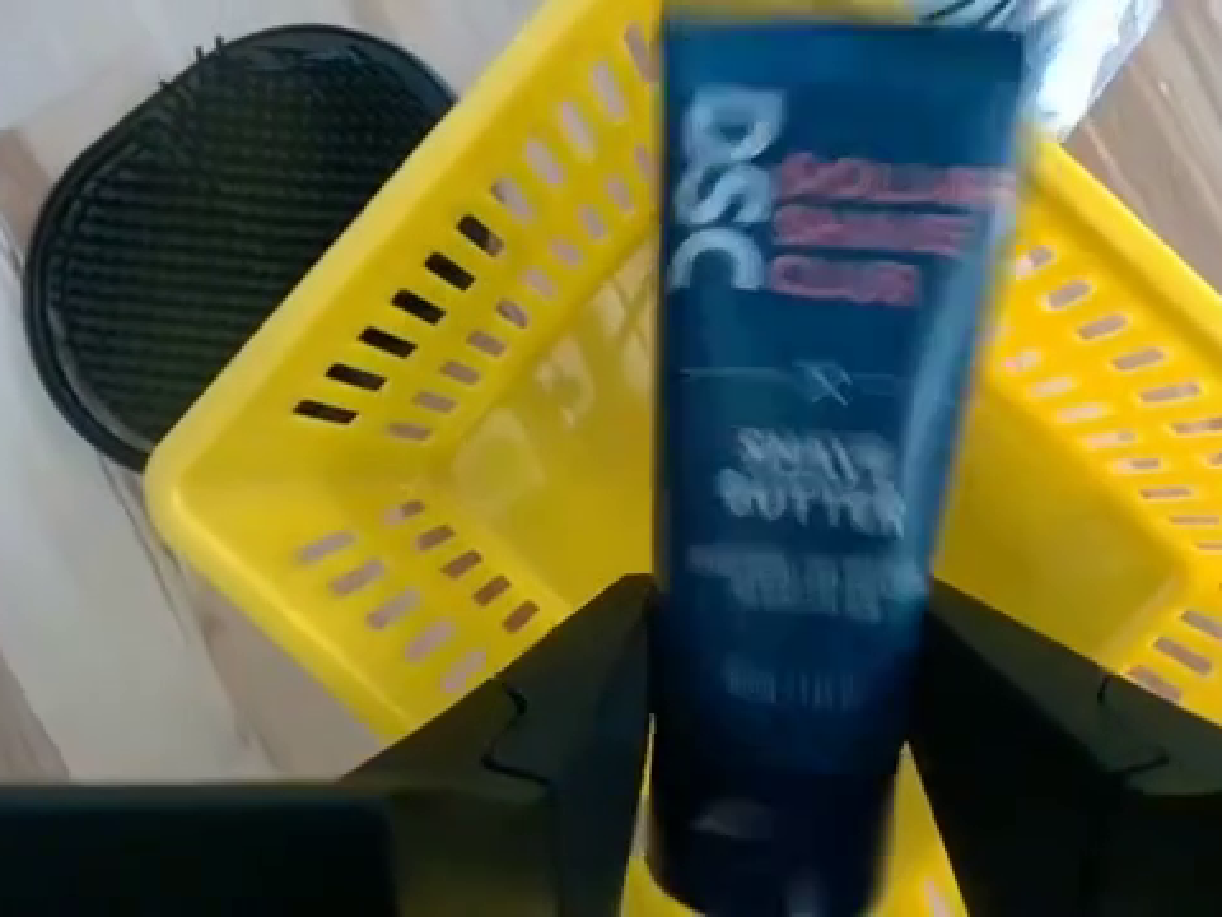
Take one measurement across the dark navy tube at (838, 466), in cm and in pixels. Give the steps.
True size ≈ 2.8 cm
Opposite edges: (658, 463), (951, 468)
Size in the image = √((951 - 658)² + (468 - 463)²) = 293 px
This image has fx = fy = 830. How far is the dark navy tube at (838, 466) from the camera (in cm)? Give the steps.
Depth = focal length × true size / size in the image = 830 × 2.8 / 293 = 7.9 cm
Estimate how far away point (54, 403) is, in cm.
15.9
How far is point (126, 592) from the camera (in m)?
0.17
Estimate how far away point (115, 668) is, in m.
0.17
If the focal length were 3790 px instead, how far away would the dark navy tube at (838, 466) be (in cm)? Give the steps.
Depth = focal length × true size / size in the image = 3790 × 2.8 / 293 = 36.2 cm
